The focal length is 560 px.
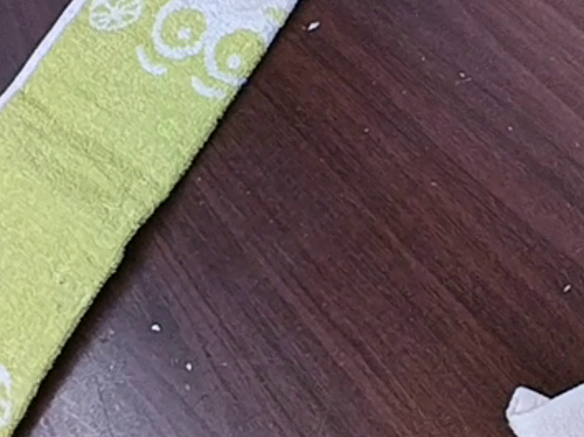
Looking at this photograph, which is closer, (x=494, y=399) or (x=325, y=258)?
(x=494, y=399)

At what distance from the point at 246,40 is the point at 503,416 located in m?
0.194

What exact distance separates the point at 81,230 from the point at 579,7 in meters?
0.250

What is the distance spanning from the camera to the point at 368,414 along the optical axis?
194mm

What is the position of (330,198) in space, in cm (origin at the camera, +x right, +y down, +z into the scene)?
(1.5, -0.8, 22.2)

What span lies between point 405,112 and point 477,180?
42 mm

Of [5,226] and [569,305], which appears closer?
[569,305]

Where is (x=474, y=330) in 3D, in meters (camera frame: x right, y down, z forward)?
(0.067, 0.042, 0.196)

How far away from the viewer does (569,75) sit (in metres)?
0.217

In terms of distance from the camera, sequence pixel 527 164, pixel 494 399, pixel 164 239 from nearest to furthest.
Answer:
pixel 494 399 < pixel 527 164 < pixel 164 239

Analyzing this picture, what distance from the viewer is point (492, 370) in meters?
0.190

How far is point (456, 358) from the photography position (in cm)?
19.4

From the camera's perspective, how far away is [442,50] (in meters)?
0.232

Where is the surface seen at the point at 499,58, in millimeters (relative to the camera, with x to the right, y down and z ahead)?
(90, -70, 226)

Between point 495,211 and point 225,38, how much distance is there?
14.5cm

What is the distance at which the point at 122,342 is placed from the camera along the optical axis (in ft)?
0.727

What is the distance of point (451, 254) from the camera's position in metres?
0.206

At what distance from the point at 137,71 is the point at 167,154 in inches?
2.01

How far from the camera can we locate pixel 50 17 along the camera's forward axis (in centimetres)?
28.9

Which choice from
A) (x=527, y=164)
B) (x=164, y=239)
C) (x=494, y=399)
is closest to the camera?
(x=494, y=399)

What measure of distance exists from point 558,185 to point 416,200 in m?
0.058

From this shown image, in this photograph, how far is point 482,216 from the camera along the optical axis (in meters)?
0.207
